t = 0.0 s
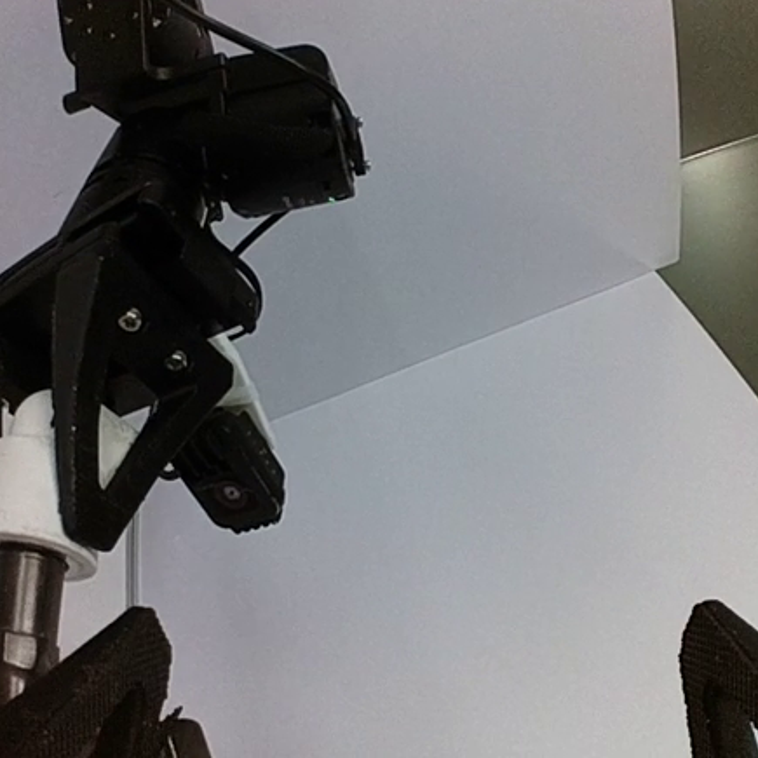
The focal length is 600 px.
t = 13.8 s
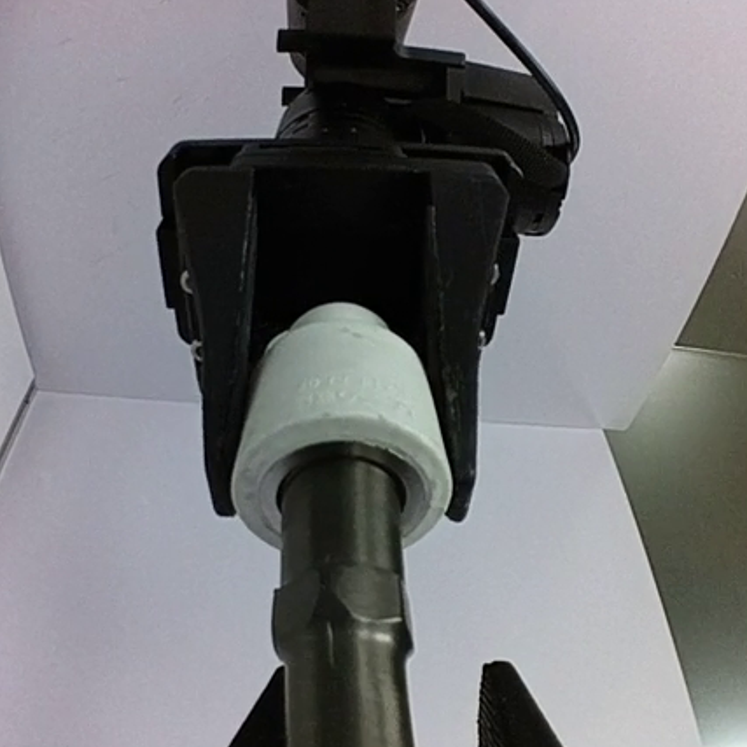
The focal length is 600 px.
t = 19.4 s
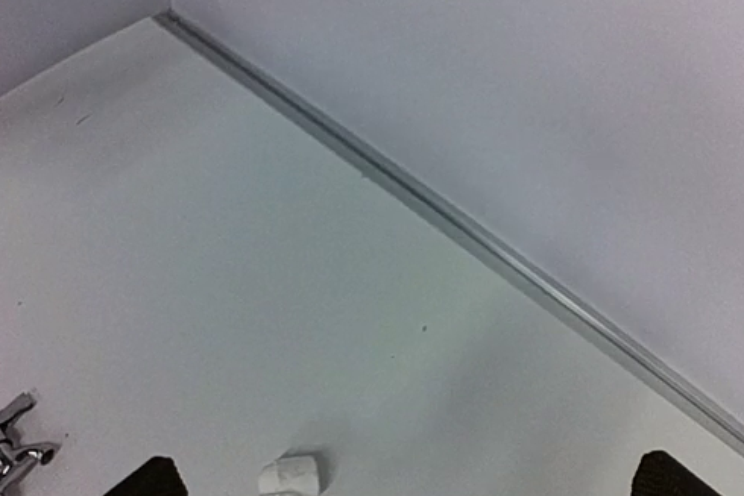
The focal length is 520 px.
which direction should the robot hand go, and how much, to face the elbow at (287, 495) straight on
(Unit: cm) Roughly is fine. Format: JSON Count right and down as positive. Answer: {"right_cm": -10, "down_cm": 26}
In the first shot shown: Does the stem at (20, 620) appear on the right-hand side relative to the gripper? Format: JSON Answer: {"result": false}
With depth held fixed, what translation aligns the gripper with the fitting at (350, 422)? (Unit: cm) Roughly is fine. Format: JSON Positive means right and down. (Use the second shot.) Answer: {"right_cm": -1, "down_cm": -4}
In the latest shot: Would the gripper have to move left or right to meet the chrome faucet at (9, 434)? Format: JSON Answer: {"result": "left"}
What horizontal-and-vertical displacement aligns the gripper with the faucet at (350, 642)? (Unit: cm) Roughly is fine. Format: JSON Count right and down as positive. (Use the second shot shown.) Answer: {"right_cm": -1, "down_cm": -3}
